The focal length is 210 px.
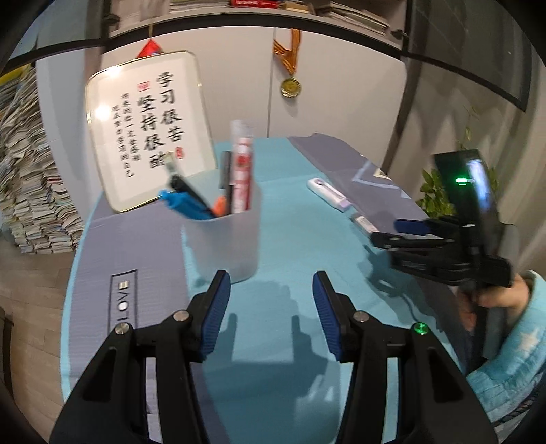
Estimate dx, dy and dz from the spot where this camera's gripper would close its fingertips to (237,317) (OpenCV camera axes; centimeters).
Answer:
(-3.4, 5.4, 4.9)

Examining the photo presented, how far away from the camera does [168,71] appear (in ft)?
0.774

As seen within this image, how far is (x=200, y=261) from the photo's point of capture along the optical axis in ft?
0.579

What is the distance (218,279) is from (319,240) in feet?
0.567

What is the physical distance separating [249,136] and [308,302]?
0.164 metres

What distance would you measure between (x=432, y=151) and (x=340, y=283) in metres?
0.774

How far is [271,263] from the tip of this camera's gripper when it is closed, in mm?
98

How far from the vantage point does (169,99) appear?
10.01 inches

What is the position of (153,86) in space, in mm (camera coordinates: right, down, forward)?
(-186, -211, 232)

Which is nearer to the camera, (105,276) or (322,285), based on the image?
(322,285)

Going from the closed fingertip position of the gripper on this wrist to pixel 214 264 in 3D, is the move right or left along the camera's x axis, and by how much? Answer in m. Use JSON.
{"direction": "left", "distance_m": 0.052}

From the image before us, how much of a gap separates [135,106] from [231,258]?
0.901 ft

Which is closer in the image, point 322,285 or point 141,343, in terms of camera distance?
point 141,343

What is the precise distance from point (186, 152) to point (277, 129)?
1.362 ft

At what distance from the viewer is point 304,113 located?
2.000 feet

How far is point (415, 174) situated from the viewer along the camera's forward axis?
0.743 meters

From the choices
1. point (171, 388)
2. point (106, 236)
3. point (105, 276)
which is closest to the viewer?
point (171, 388)

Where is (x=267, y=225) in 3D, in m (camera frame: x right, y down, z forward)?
(-0.009, 0.003, 0.269)

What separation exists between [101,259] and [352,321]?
0.285m

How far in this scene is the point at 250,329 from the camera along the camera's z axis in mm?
172

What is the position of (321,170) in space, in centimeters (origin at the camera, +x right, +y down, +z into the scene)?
(8.9, -9.8, 37.6)

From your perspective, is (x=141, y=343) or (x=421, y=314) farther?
(x=421, y=314)

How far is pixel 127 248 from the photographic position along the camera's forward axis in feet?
0.718

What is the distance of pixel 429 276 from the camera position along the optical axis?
0.131 m

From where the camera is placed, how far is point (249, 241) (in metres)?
0.173

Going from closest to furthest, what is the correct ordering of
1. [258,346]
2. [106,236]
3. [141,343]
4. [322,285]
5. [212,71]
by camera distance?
[141,343] < [322,285] < [258,346] < [106,236] < [212,71]

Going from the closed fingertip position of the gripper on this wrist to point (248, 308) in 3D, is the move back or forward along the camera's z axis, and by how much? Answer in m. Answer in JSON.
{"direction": "forward", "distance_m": 0.058}
